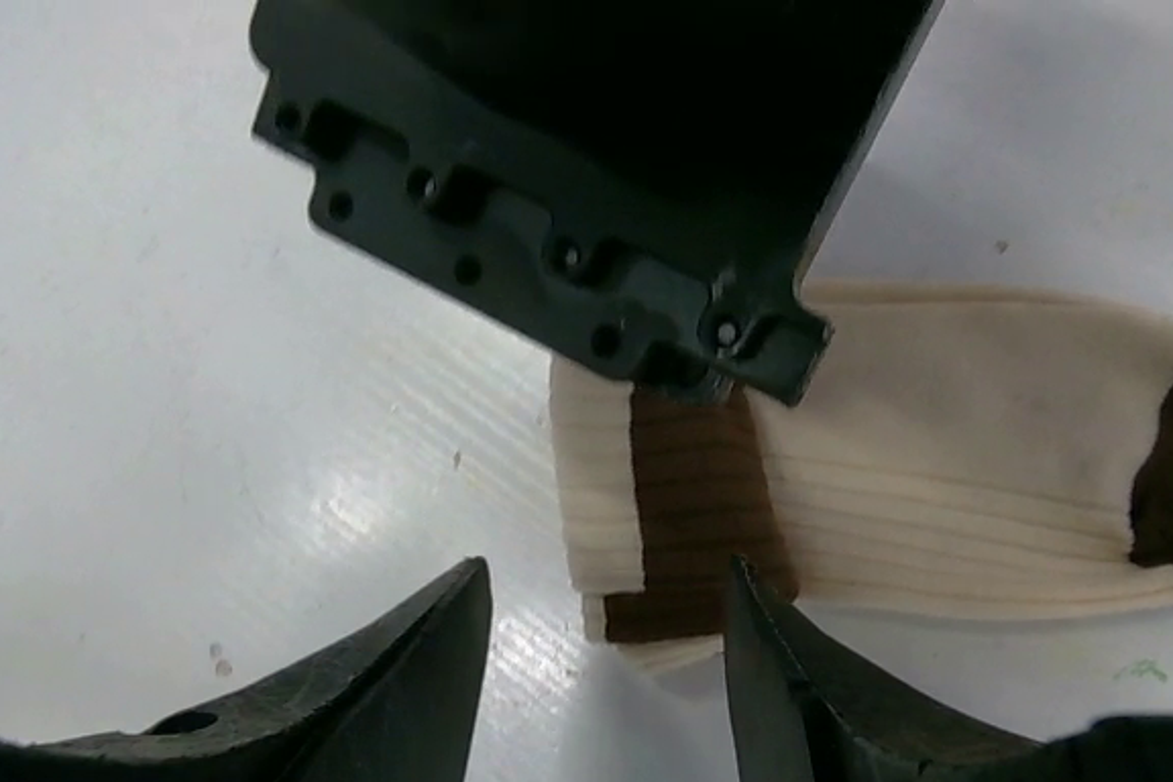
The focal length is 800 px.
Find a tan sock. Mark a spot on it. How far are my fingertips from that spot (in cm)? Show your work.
Where the fingertips would meet: at (603, 584), depth ≈ 14.9 cm
Tan sock: at (996, 453), depth ≈ 18.4 cm
Forward = object depth - fingertip depth = 18.4 - 14.9 = 3.5 cm
Right of the fingertips ≈ 8.9 cm
Down from the fingertips ≈ -2.6 cm
Straight-line distance = √(forward² + right² + down²) = √(3.5² + 8.9² + (-2.6)²) = 9.9 cm
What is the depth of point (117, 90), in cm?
23.1
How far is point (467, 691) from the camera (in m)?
0.131
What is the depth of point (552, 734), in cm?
19.7
